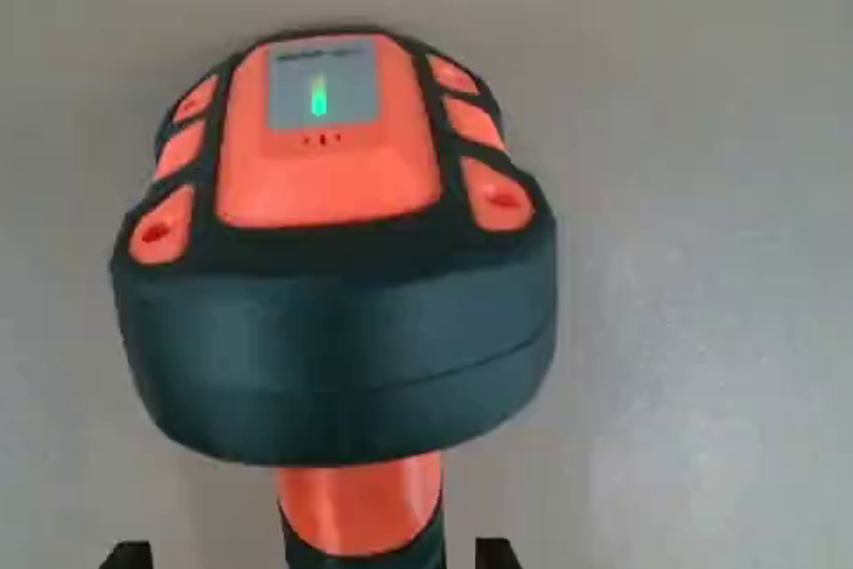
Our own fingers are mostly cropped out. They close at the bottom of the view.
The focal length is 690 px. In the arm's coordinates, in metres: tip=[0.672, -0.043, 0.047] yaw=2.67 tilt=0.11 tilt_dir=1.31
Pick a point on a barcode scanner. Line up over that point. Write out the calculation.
Barcode scanner: at (336, 350)
Spot straight below the gripper: (319, 555)
Error right in the picture ≈ 0.005 m
Error up in the picture ≈ 0.062 m
Picture right, in the arm's axes = (cos(yaw), sin(yaw)) = (cos(2.67), sin(2.67)) = (-0.891, 0.454)
Picture up, in the arm's axes = (-sin(yaw), cos(yaw)) = (-0.454, -0.891)
Move = error right · picture right + error up · picture up = 0.005 · (-0.891, 0.454) + 0.062 · (-0.454, -0.891) = (-0.033, -0.053) m
Goal = tip + move = (0.672, -0.043) + (-0.033, -0.053) = (0.639, -0.096) m
Length of the move = √((-0.033)² + (-0.053)²) = 0.062 m
Lined up before moving (within 0.02 m)? 0.062 ≥ 0.02, so no
